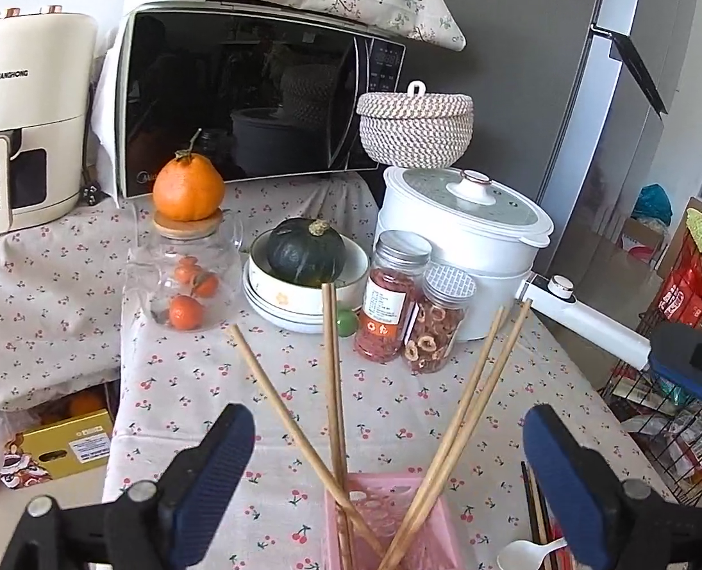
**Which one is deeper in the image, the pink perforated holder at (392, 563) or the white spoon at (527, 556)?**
The white spoon

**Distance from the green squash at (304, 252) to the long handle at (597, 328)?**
Approximately 379 mm

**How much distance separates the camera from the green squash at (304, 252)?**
Approximately 458 mm

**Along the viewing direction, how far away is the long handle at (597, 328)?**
Approximately 431 mm

